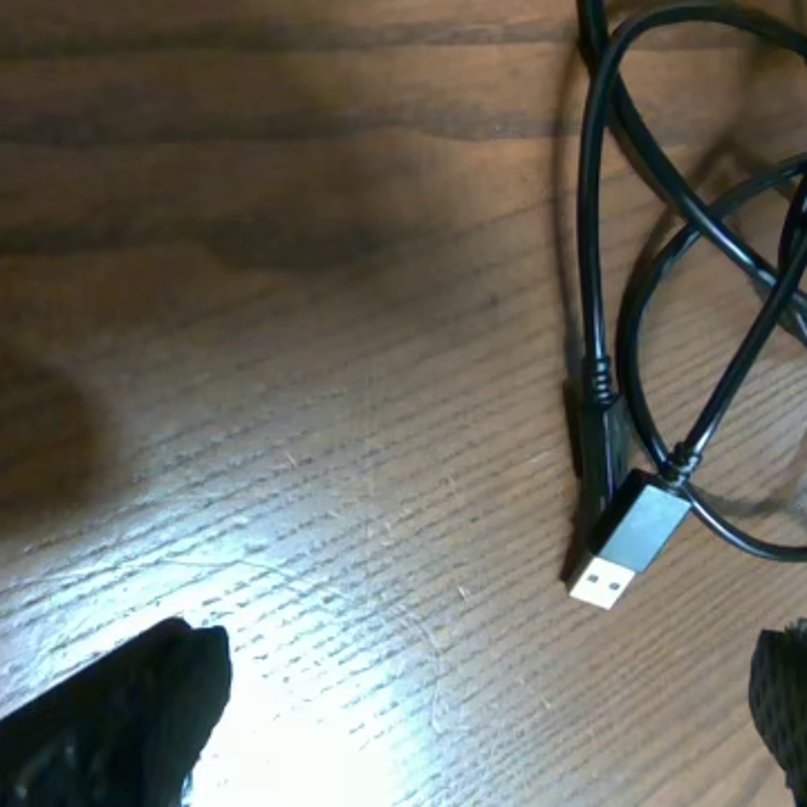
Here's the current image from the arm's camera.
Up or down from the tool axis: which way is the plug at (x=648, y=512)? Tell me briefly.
Move the gripper down.
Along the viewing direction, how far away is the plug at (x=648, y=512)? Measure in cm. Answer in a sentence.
Looking through the camera, the plug at (x=648, y=512) is about 16.5 cm away.
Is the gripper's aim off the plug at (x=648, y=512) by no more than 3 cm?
no
